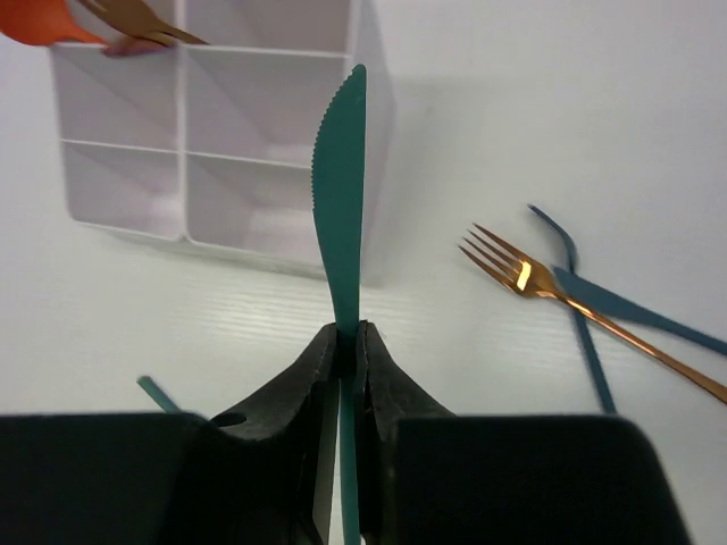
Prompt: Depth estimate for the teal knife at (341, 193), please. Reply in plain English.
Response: 126 mm.

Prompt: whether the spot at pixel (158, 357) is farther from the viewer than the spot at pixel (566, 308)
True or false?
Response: True.

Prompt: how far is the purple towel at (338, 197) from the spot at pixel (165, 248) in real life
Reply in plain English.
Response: I can't tell, because I don't see any purple towel.

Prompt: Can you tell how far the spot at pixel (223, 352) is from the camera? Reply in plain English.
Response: About 323 mm.

